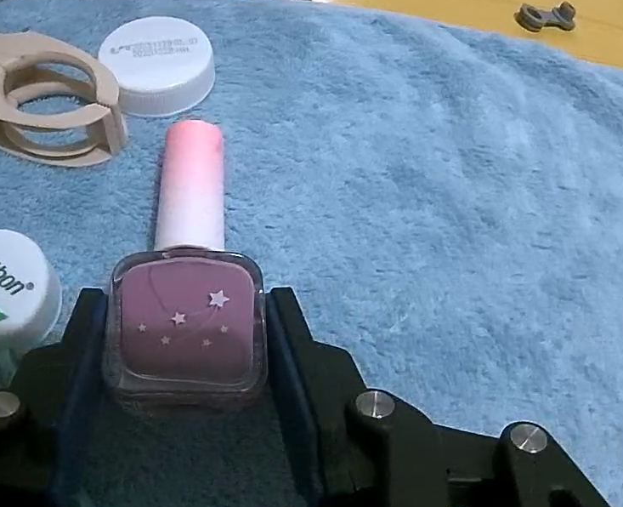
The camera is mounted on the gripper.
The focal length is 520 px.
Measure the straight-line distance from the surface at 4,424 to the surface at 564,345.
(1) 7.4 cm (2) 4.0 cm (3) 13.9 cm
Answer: 3
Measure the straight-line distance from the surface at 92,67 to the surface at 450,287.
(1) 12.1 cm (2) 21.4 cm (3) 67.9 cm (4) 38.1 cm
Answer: 1
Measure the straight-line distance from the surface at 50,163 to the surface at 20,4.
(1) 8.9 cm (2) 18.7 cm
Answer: 1
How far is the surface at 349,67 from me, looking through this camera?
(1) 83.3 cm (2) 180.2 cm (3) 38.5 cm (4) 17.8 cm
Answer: 4
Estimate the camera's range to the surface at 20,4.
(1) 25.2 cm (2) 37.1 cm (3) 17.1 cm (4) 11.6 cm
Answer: 3
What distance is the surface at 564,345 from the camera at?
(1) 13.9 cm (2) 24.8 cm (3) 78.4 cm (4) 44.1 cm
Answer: 1
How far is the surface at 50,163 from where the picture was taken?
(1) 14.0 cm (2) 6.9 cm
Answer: 1
